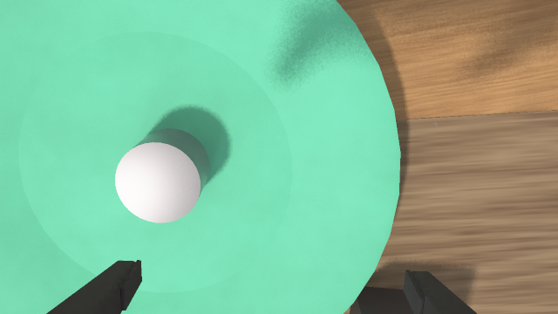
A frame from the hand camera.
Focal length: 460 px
Query: From this vantage point, how far off is the plate located at (256,126), in m? Use a full sentence.
Result: In this image, the depth of the plate located at (256,126) is roughly 0.254 metres.
Query: Tell me the distance from the viewpoint to pixel (503,186). Report lengths in m. Use a full sentence.
Result: Relative to the camera, pixel (503,186) sits at a depth of 0.267 metres.
Query: What is the true 3D distance from the plate located at (256,126) to the cylinder located at (163,175), in m? Use a full sentence.
Result: The plate located at (256,126) and the cylinder located at (163,175) are 0.058 metres apart.
